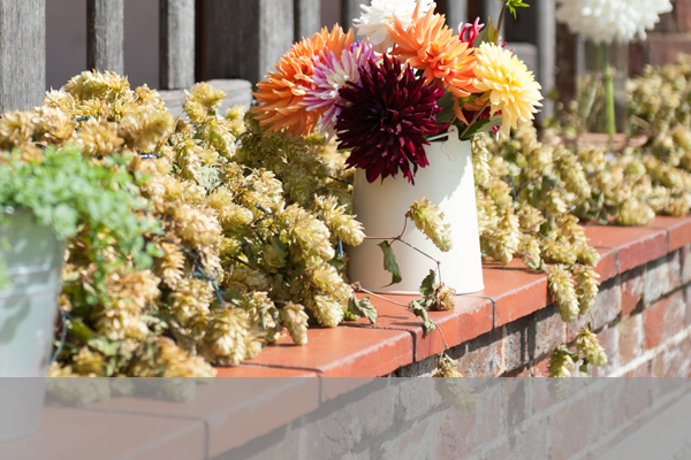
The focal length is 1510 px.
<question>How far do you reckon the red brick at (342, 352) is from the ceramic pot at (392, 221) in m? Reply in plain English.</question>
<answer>The distance from the red brick at (342, 352) to the ceramic pot at (392, 221) is 0.27 m.</answer>
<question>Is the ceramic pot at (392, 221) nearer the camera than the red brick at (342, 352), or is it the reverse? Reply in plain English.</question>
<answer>When the ceramic pot at (392, 221) and the red brick at (342, 352) are compared by distance to the camera, the closer is the red brick.</answer>
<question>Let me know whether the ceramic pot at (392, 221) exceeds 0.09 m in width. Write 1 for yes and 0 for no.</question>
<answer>1</answer>
